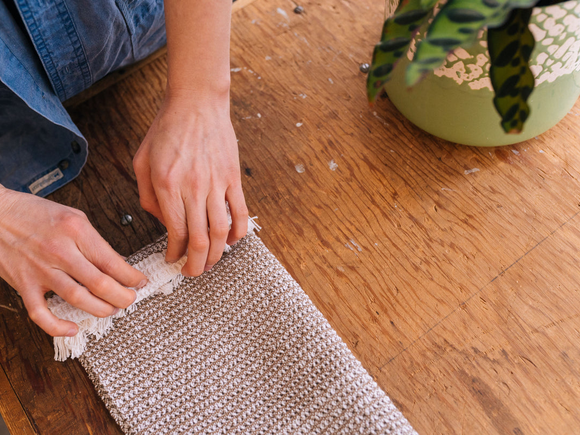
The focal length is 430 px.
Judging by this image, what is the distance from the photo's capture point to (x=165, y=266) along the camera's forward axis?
0.44m

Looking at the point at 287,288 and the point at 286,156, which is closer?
the point at 287,288

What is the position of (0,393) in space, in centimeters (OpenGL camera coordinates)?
(-30, -18, -44)

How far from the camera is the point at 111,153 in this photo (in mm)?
578

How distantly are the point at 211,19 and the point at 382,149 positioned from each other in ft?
0.84

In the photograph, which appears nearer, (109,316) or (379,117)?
(109,316)

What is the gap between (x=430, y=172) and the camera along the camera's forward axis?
53 cm

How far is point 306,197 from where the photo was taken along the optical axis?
20.7 inches

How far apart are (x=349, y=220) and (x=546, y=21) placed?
0.27 meters

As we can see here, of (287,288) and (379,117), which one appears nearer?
(287,288)

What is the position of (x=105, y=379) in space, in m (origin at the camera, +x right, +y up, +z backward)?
(-0.18, -0.16, -0.42)

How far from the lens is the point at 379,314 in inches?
18.0

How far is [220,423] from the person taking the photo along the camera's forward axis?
0.40 m

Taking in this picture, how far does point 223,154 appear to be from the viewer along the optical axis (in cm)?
45

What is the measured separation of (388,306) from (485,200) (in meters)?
0.18

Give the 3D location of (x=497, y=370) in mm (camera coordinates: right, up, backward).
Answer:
(206, -152, -425)

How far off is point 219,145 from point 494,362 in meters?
0.36

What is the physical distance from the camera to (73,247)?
1.33 feet

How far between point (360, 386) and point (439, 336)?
0.11m

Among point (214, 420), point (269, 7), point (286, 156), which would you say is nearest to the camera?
point (214, 420)

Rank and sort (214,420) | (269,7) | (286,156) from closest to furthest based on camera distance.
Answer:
(214,420) → (286,156) → (269,7)

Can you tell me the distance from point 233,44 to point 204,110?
244 mm

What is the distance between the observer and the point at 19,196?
43 centimetres
